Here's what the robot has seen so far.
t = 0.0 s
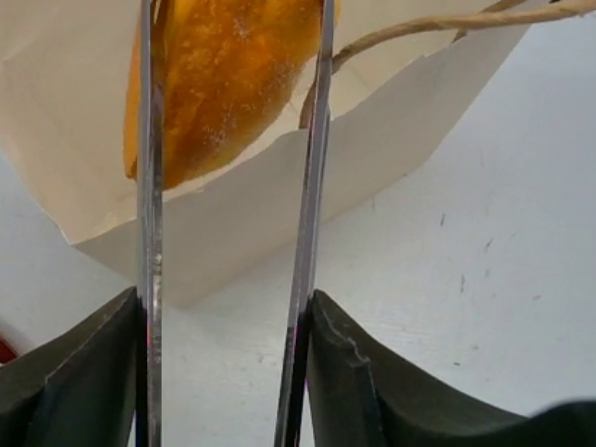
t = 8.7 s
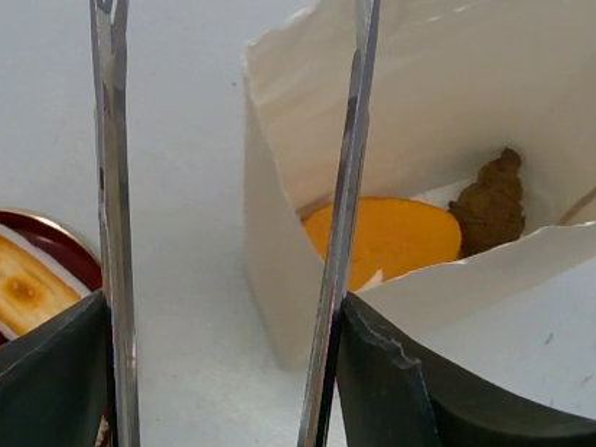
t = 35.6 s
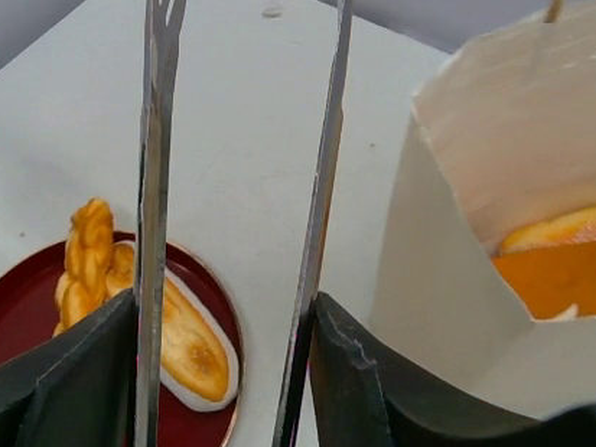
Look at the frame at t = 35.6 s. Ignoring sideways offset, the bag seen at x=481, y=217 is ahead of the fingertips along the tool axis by 20.3 cm.
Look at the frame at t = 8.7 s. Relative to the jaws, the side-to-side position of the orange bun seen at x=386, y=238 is 12.2 cm to the right.
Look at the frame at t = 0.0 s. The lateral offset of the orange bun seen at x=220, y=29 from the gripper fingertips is 0.2 cm to the left.
